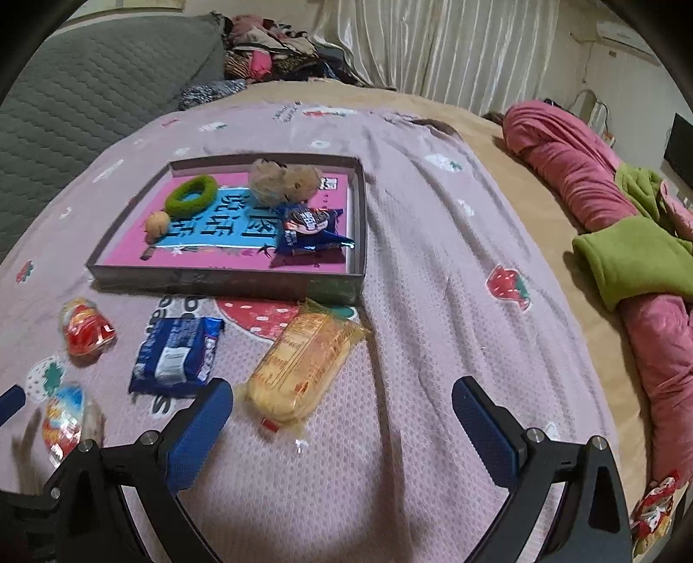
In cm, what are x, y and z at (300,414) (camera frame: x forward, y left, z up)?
(13.0, 2.3, -5.8)

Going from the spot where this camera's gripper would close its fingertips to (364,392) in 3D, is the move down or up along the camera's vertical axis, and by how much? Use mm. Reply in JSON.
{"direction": "down", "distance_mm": 23}

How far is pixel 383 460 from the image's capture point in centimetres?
14.1

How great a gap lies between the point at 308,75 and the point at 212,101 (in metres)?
0.82

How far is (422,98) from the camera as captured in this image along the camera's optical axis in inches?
41.75

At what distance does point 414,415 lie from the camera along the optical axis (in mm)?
159

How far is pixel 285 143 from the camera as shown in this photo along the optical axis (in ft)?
1.30

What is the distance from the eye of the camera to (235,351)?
0.599ft

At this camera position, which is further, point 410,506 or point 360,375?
point 360,375

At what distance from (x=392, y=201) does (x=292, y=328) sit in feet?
0.72

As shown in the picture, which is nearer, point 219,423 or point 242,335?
point 219,423

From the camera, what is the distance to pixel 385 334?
0.20m

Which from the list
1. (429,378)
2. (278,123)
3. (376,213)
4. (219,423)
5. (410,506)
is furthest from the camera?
(278,123)

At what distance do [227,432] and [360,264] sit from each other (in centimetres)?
16.6

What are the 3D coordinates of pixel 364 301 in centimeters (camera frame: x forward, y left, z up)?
(21.6, -1.7, 0.1)

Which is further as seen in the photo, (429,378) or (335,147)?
(335,147)

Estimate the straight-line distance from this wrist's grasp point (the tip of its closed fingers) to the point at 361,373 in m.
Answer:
0.05

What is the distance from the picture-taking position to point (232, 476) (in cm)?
12.3

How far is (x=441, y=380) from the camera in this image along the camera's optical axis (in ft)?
0.57

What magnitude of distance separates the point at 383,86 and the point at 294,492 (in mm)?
2608

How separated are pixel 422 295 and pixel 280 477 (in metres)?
0.18

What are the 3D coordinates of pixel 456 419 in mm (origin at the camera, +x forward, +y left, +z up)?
(156, -76, -79)

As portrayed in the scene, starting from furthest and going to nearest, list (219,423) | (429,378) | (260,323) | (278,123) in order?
(278,123) > (260,323) > (429,378) > (219,423)

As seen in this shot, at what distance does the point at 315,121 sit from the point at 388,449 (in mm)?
604

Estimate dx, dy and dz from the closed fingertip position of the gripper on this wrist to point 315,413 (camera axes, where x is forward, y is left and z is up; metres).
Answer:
(0.028, 0.019, -0.033)

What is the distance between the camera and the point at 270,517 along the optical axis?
111mm

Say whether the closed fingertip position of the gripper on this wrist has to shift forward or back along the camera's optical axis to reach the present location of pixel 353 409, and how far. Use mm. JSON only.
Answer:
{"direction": "forward", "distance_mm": 32}
